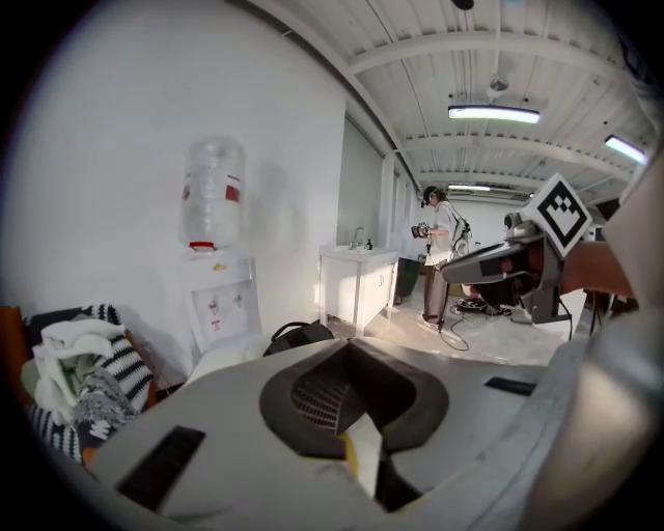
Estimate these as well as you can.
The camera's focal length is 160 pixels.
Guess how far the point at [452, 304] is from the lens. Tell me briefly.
Around 2.03 metres.
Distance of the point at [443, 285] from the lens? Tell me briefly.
Its depth is about 1.51 metres.
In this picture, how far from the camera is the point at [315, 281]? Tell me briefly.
1.41 metres, roughly.
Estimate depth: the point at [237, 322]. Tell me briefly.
0.58 metres or so.
